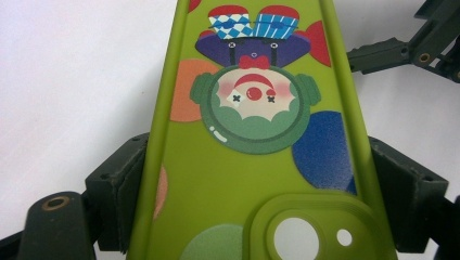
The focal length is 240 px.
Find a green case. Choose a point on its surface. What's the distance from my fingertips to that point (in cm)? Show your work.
Where the fingertips would meet: pixel (250, 145), depth ≈ 11.4 cm
Green case: pixel (260, 190), depth ≈ 6.7 cm
Forward = object depth - fingertip depth = 6.7 - 11.4 = -4.7 cm
Right of the fingertips ≈ -0.1 cm
Down from the fingertips ≈ 1.0 cm
Total distance = √(forward² + right² + down²) = √((-4.7)² + (-0.1)² + 1.0²) = 4.8 cm
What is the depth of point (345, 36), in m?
0.229
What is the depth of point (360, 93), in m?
0.205
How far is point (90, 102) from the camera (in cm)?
18.5
